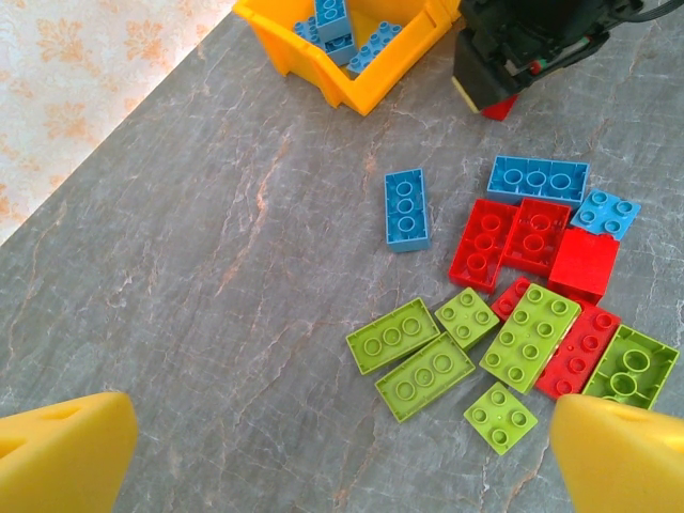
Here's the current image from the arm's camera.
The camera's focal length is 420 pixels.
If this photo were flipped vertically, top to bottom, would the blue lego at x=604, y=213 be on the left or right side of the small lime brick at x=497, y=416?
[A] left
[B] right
[B]

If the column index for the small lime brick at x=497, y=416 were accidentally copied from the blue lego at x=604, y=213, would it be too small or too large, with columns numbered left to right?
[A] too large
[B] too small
[A]

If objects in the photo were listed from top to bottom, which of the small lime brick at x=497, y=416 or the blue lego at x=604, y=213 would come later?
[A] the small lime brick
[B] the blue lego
[A]

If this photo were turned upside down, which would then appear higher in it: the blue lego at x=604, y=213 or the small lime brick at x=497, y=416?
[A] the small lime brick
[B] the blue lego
[A]

